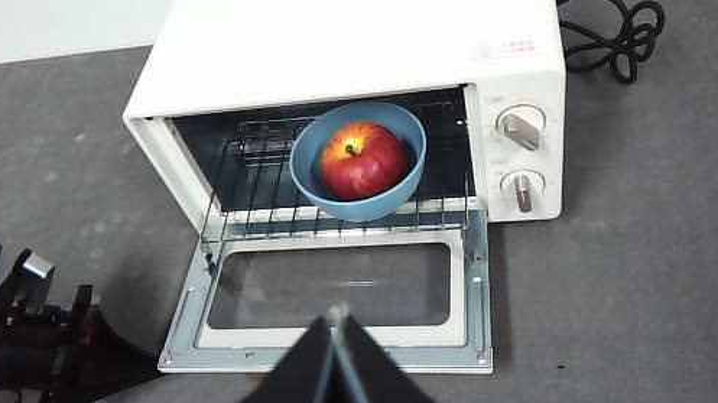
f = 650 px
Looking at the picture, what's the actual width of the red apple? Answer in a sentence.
For the red apple, the width is 6.8 centimeters.
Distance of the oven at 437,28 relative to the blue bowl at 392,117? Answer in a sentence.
The segment joining the blue bowl at 392,117 and the oven at 437,28 has a length of 8.1 centimeters.
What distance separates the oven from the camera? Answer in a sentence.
From the viewpoint of this photo, the oven is 52.3 centimeters away.
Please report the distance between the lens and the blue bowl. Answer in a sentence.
The range from the camera to the blue bowl is 55.0 centimeters.
